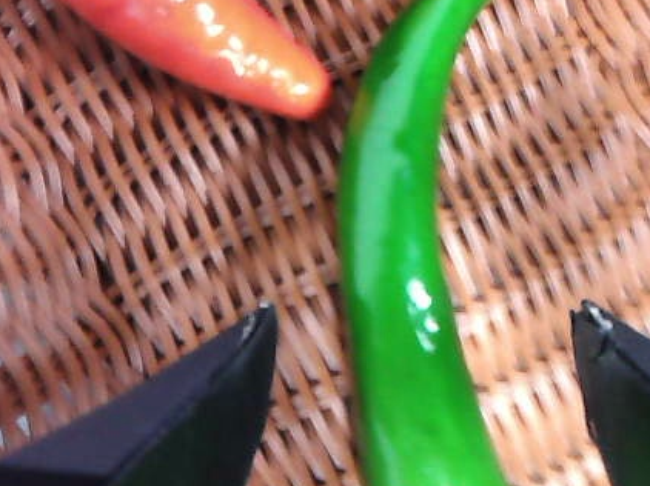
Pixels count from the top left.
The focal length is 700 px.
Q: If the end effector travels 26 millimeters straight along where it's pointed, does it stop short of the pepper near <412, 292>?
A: no
